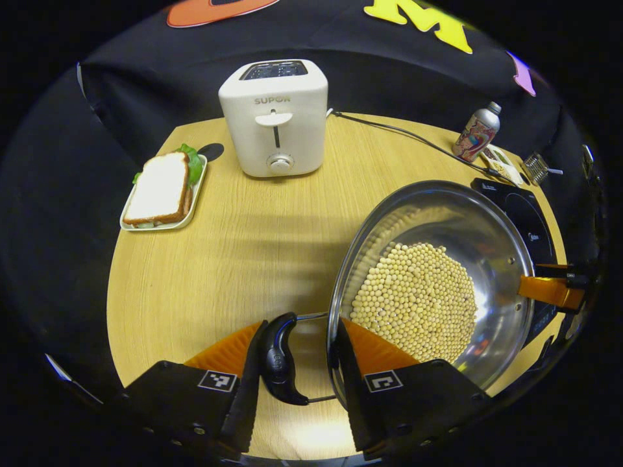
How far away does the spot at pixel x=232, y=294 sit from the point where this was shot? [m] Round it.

around 0.21 m

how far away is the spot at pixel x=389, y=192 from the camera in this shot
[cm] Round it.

around 29 cm

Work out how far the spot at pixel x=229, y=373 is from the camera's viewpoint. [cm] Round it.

around 7 cm

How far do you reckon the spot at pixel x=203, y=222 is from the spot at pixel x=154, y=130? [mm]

around 398 mm

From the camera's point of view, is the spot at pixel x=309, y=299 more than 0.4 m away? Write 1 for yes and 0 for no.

0

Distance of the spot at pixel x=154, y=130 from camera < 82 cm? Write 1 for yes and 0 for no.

1

